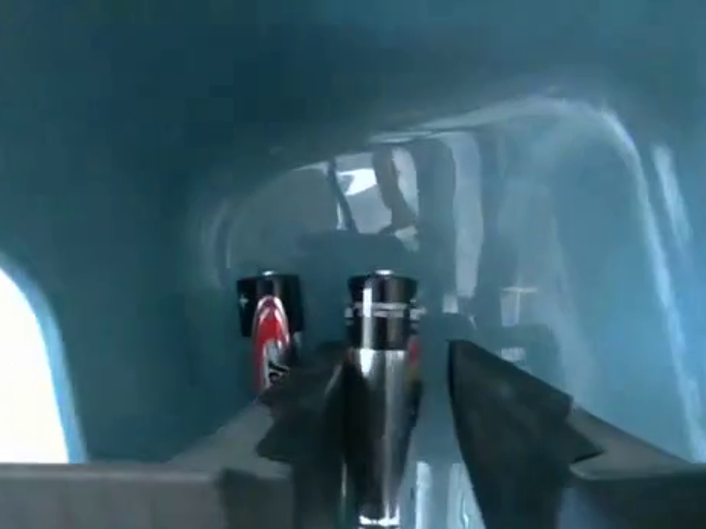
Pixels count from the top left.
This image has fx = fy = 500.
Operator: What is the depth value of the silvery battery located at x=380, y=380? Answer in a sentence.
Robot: The z-distance from the camera to the silvery battery located at x=380, y=380 is 91mm.
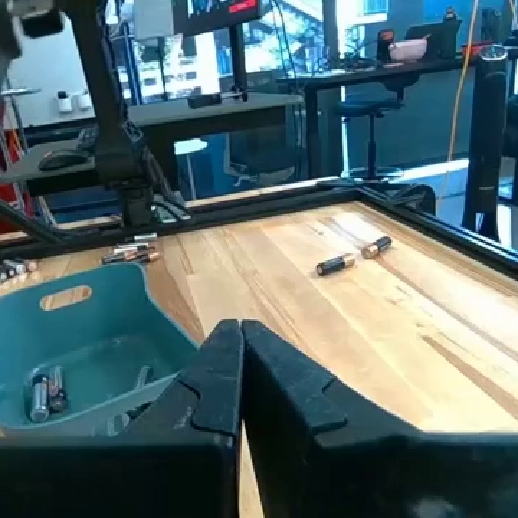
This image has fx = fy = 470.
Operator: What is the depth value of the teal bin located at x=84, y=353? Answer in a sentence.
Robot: The z-distance from the camera to the teal bin located at x=84, y=353 is 433mm.
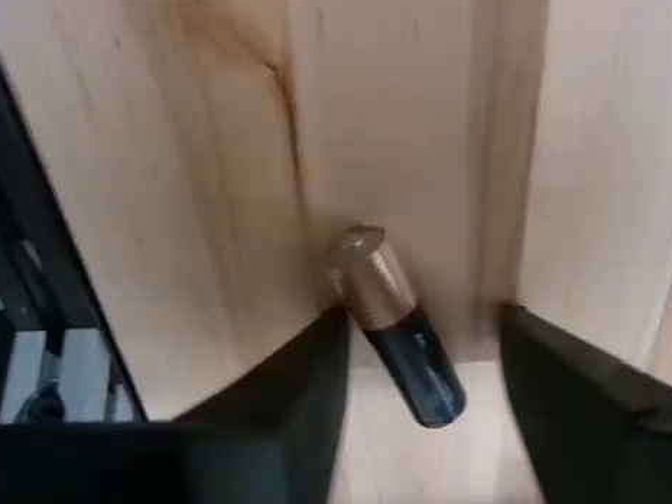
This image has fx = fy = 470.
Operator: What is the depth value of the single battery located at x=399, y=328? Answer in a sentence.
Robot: The z-distance from the camera to the single battery located at x=399, y=328 is 90mm.
